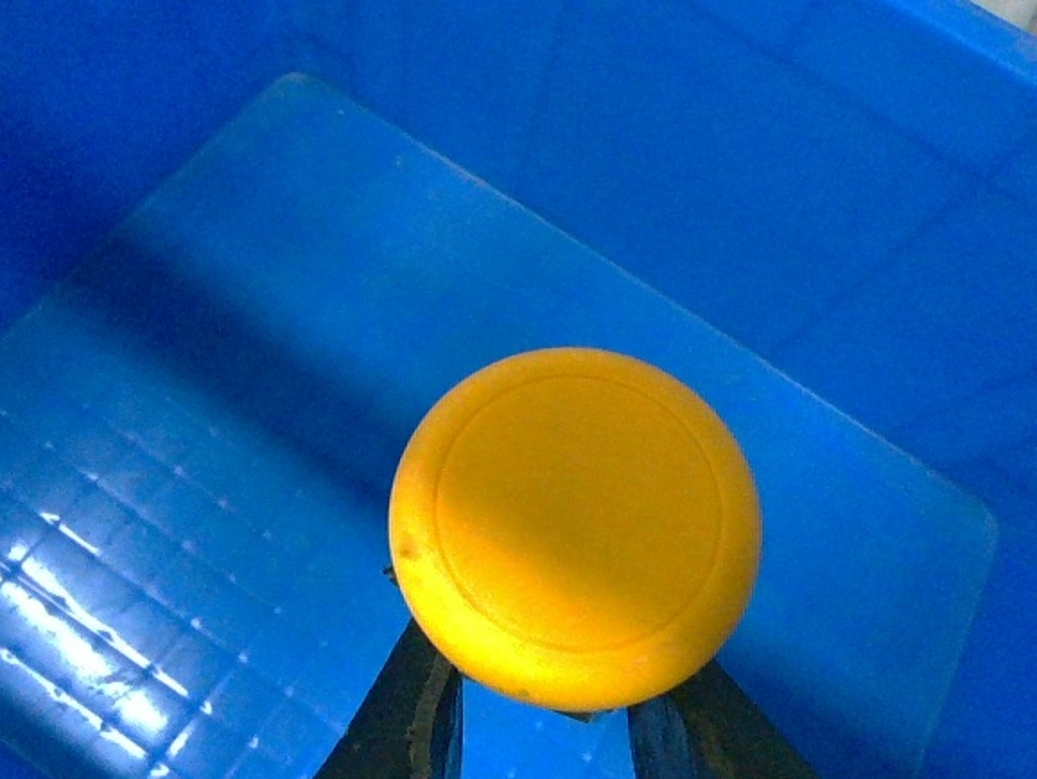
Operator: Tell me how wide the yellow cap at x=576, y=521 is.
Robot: 0.038 m
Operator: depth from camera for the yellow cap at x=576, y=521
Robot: 0.071 m
